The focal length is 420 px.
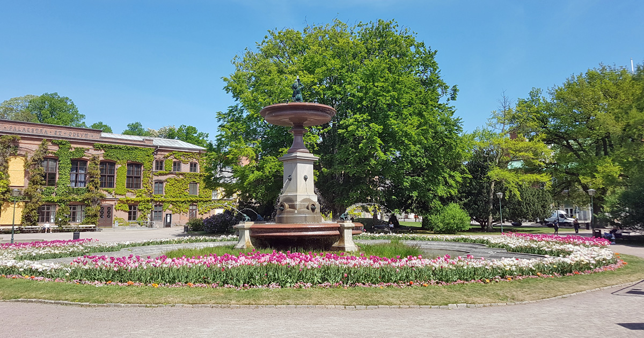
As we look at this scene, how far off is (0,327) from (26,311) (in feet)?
3.59

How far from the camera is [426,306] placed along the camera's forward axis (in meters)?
7.23

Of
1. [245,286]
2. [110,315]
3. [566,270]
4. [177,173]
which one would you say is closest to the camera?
[110,315]

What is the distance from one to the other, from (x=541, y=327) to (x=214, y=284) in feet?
19.9

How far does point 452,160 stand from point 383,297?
77.2ft

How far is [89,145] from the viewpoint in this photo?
42281mm

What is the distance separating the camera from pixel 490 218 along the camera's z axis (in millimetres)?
34906

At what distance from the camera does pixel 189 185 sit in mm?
47688

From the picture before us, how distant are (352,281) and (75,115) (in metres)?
72.3

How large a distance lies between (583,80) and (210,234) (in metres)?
31.9

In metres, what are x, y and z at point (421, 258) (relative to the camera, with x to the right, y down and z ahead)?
(2.49, 2.25, 10.39)

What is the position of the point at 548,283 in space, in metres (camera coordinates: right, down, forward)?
(4.96, 2.50, 9.09)

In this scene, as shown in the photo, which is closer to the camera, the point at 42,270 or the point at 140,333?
the point at 140,333

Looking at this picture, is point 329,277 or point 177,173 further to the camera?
point 177,173

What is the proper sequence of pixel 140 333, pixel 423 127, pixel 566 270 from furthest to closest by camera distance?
1. pixel 423 127
2. pixel 566 270
3. pixel 140 333

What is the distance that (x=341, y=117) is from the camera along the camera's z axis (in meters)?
27.9

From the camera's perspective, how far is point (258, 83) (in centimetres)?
2842

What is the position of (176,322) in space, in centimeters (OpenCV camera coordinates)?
(-218, 230, 623)

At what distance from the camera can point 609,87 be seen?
3138cm

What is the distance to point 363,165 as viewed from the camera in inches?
994

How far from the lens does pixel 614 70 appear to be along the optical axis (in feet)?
111

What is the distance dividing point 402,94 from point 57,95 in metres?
62.8

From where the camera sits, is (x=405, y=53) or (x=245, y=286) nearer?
(x=245, y=286)
